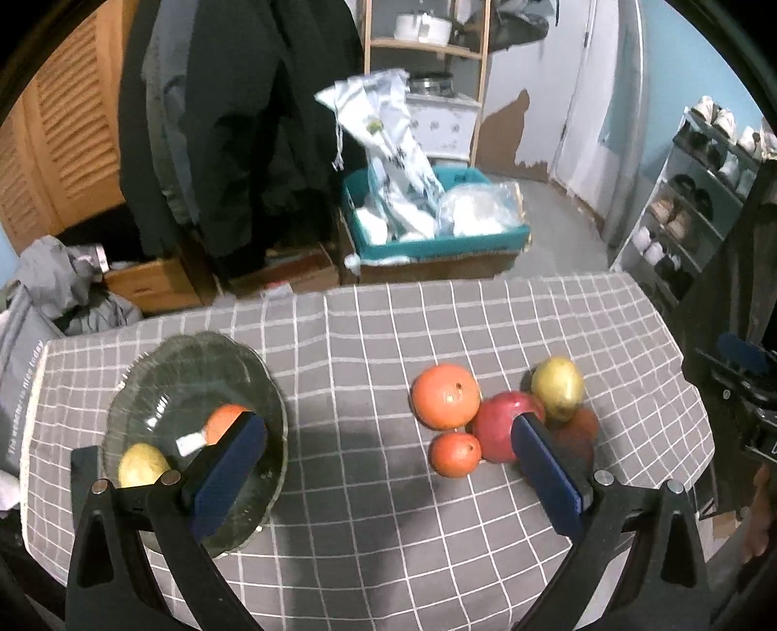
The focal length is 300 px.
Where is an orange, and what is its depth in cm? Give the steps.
Location: (446, 393)
Endpoints: (412, 406), (478, 387)
Span in pixels = √((478 - 412)² + (406 - 387)²) = 69 px
True span ≈ 6.5 cm
Depth = focal length · true span / span in pixels = 300 · 6.5 / 69 = 28.3 cm
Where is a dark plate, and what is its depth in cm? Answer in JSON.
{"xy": [171, 390], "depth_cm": 29.1}
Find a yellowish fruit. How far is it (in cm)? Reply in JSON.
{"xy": [557, 382], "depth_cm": 27.1}
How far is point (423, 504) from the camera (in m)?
0.238
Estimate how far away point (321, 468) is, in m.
0.246
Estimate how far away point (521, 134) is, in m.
1.331
